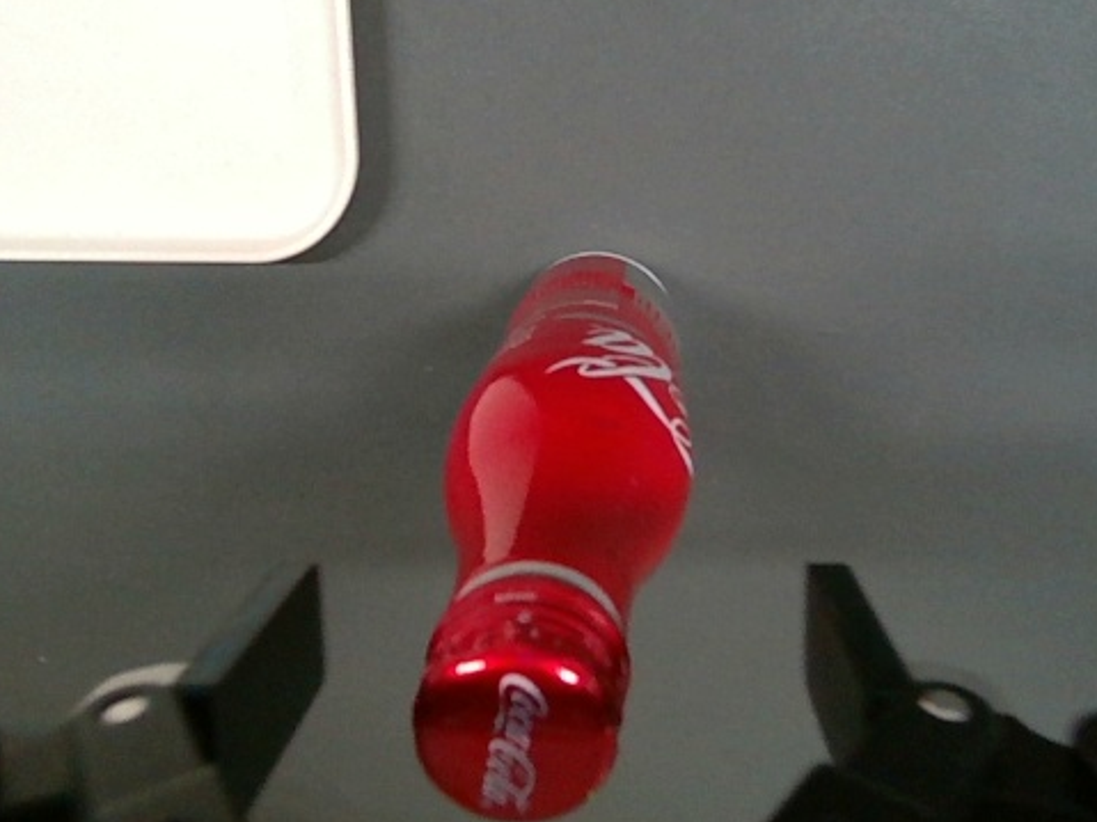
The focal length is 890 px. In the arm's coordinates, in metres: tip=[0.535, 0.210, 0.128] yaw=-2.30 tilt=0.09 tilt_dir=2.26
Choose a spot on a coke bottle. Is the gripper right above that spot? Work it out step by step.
Coke bottle: at (569, 465)
Spot straight below the gripper: (553, 585)
Gap right in the picture ~ 0.003 m
Gap up in the picture ~ 0.020 m
Picture right, in the arm's axes = (cos(yaw), sin(yaw)) = (cos(-2.30), sin(-2.30)) = (-0.666, -0.746)
Picture up, in the arm's axes = (-sin(yaw), cos(yaw)) = (0.746, -0.666)
Move = gap right * picture right + gap up * picture up = 0.003 * (-0.666, -0.746) + 0.020 * (0.746, -0.666) = (0.013, -0.016) m
Goal = tip + move = (0.535, 0.210) + (0.013, -0.016) = (0.548, 0.194) m
Distance to move = sqrt(0.013**2 + (-0.016)**2) = 0.021 m
Lined up (within 0.02 m)? 0.021 >= 0.02, so no
